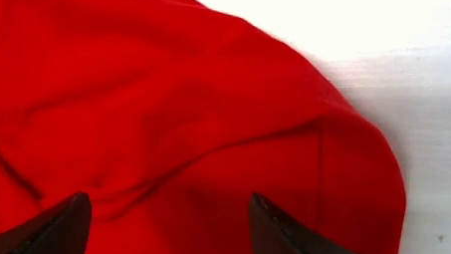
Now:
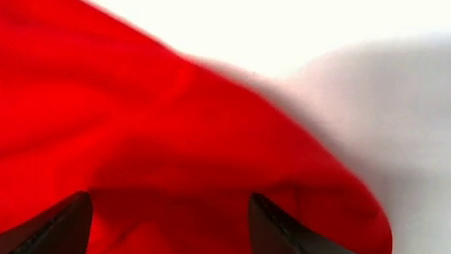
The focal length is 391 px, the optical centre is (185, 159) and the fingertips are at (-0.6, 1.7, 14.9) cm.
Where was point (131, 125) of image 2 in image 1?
[176, 80]
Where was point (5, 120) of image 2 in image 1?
[57, 72]
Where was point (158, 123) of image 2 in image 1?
[203, 78]
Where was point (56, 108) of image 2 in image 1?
[107, 62]
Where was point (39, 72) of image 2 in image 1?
[97, 28]
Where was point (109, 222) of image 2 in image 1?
[142, 171]
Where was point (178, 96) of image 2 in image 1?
[225, 53]
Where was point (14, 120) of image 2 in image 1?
[66, 72]
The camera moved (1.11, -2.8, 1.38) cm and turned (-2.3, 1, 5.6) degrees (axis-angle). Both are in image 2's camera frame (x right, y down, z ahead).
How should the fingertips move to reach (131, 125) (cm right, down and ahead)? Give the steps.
Same point in image 1: (176, 80)
Lens distortion: small
Corrected for the turn = (176, 80) rotated by (2.3, -1, -5.6) degrees = (161, 65)
Disparity in y = 65 - 125 = -60 px
Pixels from centre = 65 - 159 = -94 px
Depth = (focal length * move down - pixels from centre * move ahead) / disparity = (391 * (-2.8) - (-94) * 1.38) / (-60) = (-1094.8 - (-129.72)) / (-60) = -965.08 / (-60) = 16.1 cm
Right of the camera = (x - centre x) * depth / focal length = (131 - 185) * 16.1 / 391 = -2.2 cm
Down from the camera = (y - centre y) * depth / focal length = (125 - 159) * 16.1 / 391 = -1.4 cm
Offset = (right, down, depth) - fingertips = (-2.2, -1.4, 16.1) - (-0.6, 1.7, 14.9) = (-1.6, -3.1, 1.2) cm
Between the fingers? no
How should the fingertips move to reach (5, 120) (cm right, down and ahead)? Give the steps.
Same point in image 1: (57, 72)
Lens distortion: small
Corrected for the turn = (57, 72) rotated by (2.3, -1, -5.6) degrees = (39, 68)
Disparity in y = 68 - 120 = -52 px
Pixels from centre = 68 - 159 = -91 px
Depth = (focal length * move down - pixels from centre * move ahead) / disparity = (391 * (-2.8) - (-91) * 1.38) / (-52) = (-1094.8 - (-125.58)) / (-52) = -969.22 / (-52) = 18.6 cm
Right of the camera = (x - centre x) * depth / focal length = (5 - 185) * 18.6 / 391 = -8.6 cm
Down from the camera = (y - centre y) * depth / focal length = (120 - 159) * 18.6 / 391 = -1.9 cm
Offset = (right, down, depth) - fingertips = (-8.6, -1.9, 18.6) - (-0.6, 1.7, 14.9) = (-8.0, -3.6, 3.7) cm
Between the fingers? no
